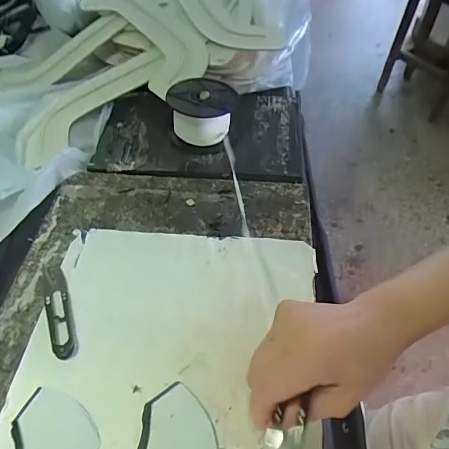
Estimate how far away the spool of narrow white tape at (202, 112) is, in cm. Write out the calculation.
Edges: (165, 101), (238, 101)
Real size ≈ 10.1 cm
Size in pixels = 238 - 165 = 73 px
Focal length ≈ 430 px
Depth = focal length * real size / size in pixels = 430 * 10.1 / 73 = 59.5 cm
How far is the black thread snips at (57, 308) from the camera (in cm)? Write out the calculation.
Edges: (51, 268), (67, 359)
Real size ≈ 8.8 cm
Size in pixels = sqrt((67 - 51)^2 + (359 - 268)^2) = 92 px
Depth = focal length * real size / size in pixels = 430 * 8.8 / 92 = 41.1 cm
